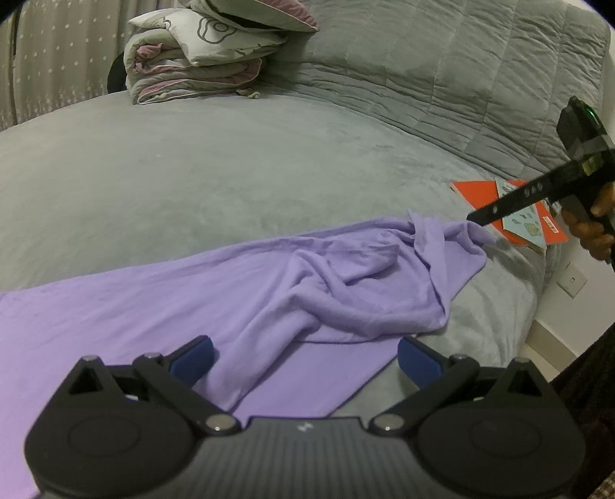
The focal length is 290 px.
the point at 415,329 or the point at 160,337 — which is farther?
the point at 415,329

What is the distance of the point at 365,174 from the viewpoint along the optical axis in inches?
15.02

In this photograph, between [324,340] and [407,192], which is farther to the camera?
[407,192]

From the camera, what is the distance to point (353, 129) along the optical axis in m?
0.555

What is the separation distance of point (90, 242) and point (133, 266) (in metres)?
0.062

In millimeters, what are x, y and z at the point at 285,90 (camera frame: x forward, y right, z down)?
(831, -67, -605)

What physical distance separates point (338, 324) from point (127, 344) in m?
0.125

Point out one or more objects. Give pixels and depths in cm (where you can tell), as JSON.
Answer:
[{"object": "folded quilt", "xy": [195, 65], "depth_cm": 64.4}, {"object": "lilac garment", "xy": [269, 291]}, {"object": "grey bed", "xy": [231, 172], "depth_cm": 32.7}]

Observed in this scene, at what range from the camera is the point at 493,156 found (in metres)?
0.509

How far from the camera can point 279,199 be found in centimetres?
29.0

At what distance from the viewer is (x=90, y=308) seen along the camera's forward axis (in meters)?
0.148

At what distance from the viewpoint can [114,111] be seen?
60.3cm

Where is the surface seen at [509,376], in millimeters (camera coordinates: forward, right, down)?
(70, 65, 34)

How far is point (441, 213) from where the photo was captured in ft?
1.089

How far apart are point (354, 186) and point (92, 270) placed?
30.0 centimetres

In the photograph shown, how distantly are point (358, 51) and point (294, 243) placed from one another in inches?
28.68

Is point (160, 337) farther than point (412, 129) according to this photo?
No

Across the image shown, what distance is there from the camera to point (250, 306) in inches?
6.78
